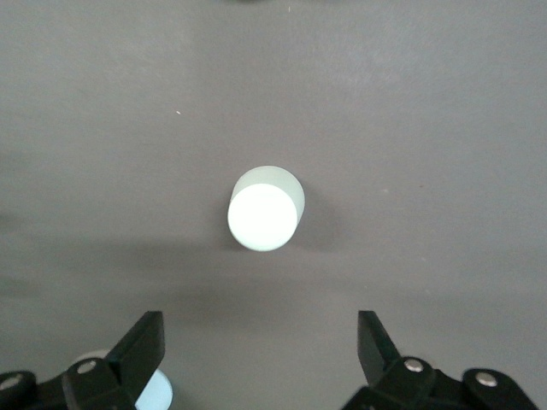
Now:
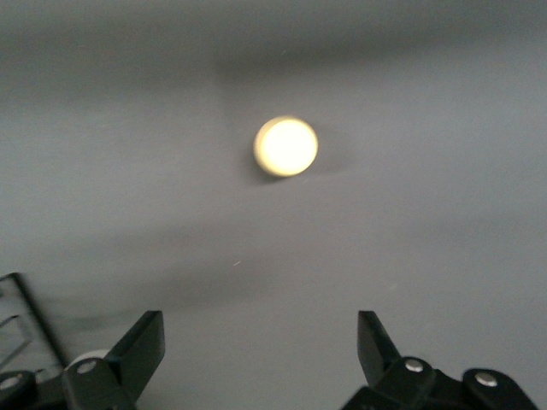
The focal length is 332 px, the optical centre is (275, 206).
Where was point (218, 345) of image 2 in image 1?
[136, 226]
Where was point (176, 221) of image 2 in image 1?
[107, 35]
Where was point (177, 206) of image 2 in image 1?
[112, 12]
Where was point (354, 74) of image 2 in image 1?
out of view
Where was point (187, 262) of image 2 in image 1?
[113, 97]
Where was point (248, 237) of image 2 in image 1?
[200, 77]
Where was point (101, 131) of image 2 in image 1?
out of view
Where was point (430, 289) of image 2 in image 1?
[438, 206]
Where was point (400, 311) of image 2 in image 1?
[391, 229]
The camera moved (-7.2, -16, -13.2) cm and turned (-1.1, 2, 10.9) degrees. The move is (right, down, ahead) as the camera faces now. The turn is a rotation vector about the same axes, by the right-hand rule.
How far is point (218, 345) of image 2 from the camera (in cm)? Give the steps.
Same point in image 1: (136, 226)
Lens distortion: small
Without the rotation = (136, 226) rotated by (1.1, -2, -10.9) degrees = (128, 247)
Parallax in y = 247 - 345 = -98 px
Pixels from centre = 247 - 206 = 41 px
Depth = (focal length × move down - pixels from centre × move ahead) / parallax = (332 × (-16) - 41 × (-13.2)) / (-98) = (-5312 - (-541.2)) / (-98) = -4770.8 / (-98) = 48.7 cm
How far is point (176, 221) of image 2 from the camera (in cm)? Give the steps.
Same point in image 1: (107, 35)
Lens distortion: small
Without the rotation = (107, 35) rotated by (1.1, -2, -10.9) degrees = (60, 60)
Parallax in y = 60 - 221 = -161 px
Pixels from centre = 60 - 206 = -146 px
Depth = (focal length × move down - pixels from centre × move ahead) / parallax = (332 × (-16) - (-146) × (-13.2)) / (-161) = (-5312 - 1927.2) / (-161) = -7239.2 / (-161) = 45.0 cm
